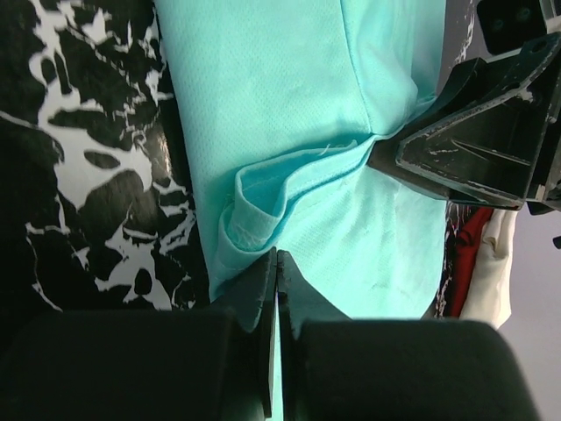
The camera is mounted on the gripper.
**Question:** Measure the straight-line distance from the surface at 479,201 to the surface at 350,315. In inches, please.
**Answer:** It's about 4.3 inches.

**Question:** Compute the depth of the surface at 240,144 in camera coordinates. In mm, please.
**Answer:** About 126 millimeters from the camera.

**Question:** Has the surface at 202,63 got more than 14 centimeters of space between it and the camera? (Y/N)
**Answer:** N

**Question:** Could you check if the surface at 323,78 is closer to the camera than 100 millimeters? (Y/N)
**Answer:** N

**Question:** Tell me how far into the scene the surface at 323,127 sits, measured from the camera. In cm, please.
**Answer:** 15.6 centimeters.

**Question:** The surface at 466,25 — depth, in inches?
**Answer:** I'd say 12.2 inches.

